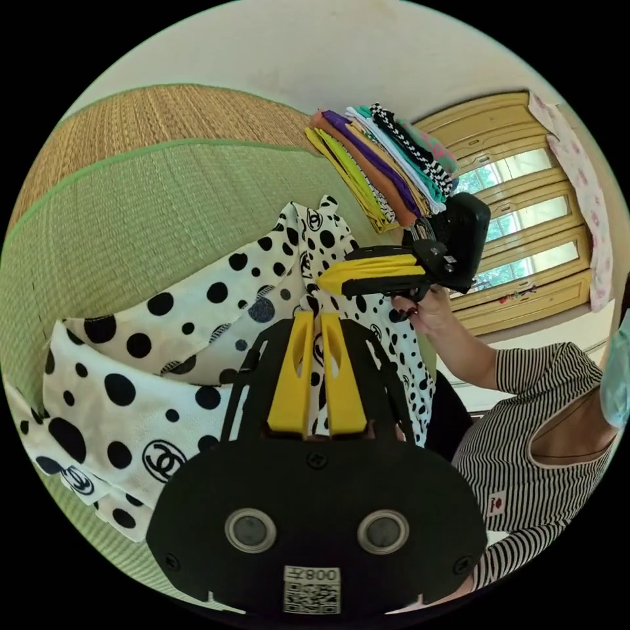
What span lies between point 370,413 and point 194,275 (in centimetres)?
14.2

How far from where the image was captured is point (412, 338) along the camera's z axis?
1.134 feet

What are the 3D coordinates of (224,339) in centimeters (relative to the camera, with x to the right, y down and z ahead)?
(-7.0, 1.4, 12.7)

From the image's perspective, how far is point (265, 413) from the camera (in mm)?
65

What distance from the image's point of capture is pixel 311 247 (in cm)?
21.6

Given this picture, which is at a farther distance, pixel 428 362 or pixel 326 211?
pixel 428 362

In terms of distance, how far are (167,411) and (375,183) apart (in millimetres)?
536

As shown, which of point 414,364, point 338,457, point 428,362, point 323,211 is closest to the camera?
point 338,457

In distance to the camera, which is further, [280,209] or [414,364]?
[414,364]

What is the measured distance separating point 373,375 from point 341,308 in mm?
155

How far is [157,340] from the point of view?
0.092 metres

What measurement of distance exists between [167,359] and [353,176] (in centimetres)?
49.3

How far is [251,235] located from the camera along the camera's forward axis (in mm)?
165

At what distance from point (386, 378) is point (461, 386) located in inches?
88.05

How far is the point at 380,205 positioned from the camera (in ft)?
1.287

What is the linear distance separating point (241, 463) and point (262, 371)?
0.139ft

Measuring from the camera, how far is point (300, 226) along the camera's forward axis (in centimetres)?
20.1

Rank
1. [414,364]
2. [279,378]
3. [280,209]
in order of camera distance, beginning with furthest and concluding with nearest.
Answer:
[414,364]
[280,209]
[279,378]

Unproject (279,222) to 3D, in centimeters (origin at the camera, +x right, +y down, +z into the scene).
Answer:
(-4.4, -11.2, 19.0)

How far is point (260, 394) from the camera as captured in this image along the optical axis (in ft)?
0.234

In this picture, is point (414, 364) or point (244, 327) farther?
point (414, 364)

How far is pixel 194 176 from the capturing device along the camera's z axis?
12.4cm

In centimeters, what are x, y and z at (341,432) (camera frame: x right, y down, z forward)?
(0.9, 4.1, 6.1)
